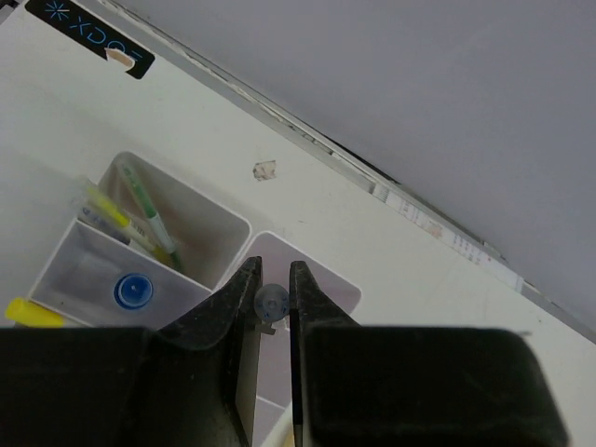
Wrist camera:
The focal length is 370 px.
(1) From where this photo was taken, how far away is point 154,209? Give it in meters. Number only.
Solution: 0.257
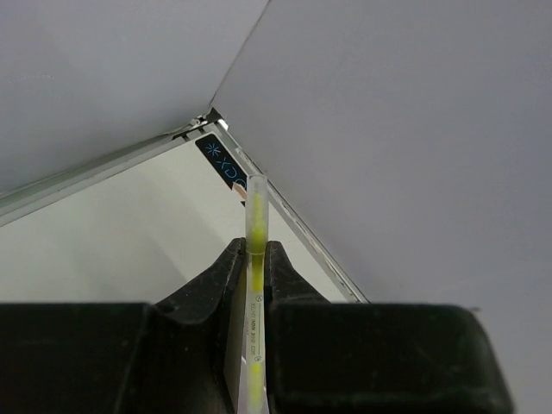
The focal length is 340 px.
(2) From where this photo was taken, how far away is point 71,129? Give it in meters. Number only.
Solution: 0.316
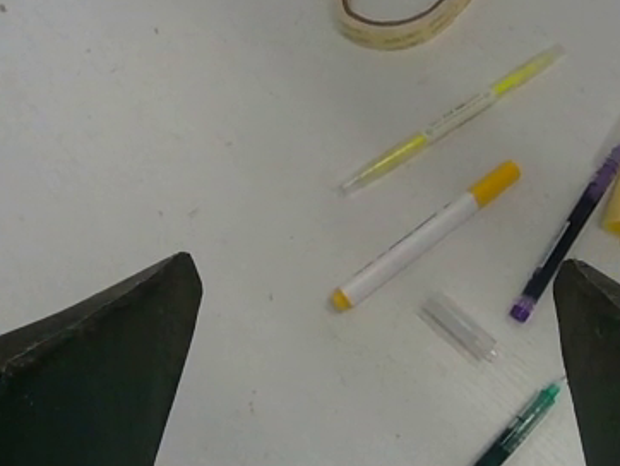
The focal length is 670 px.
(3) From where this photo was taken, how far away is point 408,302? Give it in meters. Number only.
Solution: 0.350
